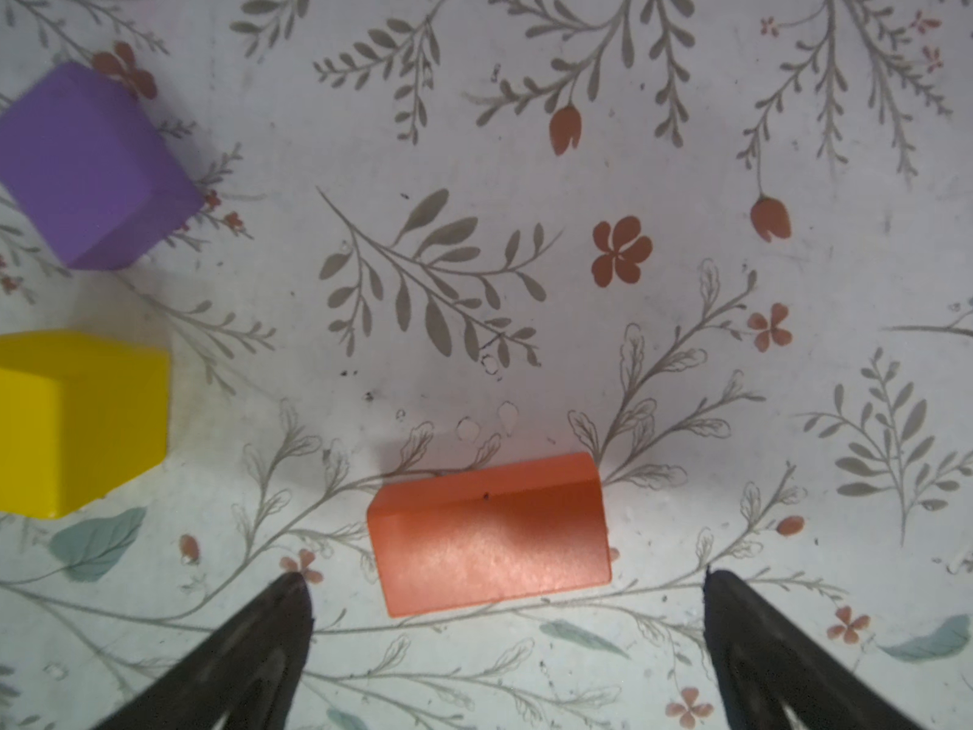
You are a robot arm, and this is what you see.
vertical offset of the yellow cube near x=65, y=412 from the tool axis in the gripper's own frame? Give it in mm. Up 41 millimetres
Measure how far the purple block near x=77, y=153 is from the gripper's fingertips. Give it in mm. Approx. 131 millimetres
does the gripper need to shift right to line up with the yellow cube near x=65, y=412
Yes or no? No
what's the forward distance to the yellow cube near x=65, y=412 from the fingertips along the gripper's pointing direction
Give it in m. Approx. 0.011 metres
